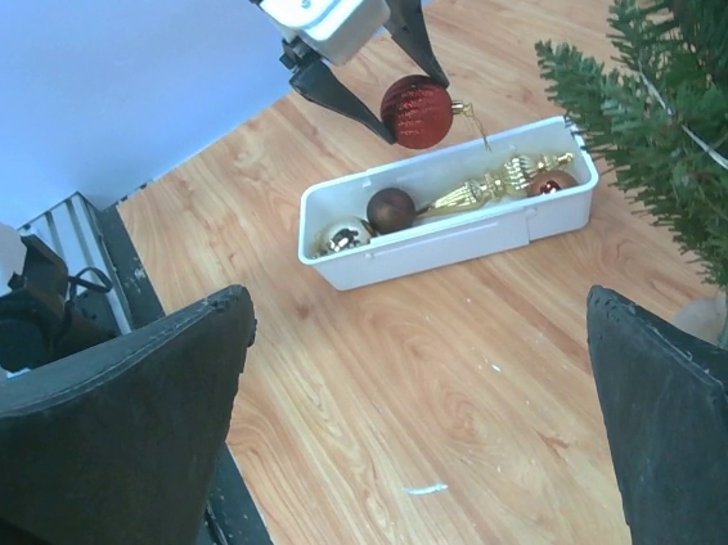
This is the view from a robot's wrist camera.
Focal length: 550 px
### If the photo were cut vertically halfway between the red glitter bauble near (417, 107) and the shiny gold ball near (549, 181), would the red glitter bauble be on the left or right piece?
Left

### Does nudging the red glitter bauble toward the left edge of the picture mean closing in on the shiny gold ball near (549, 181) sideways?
No

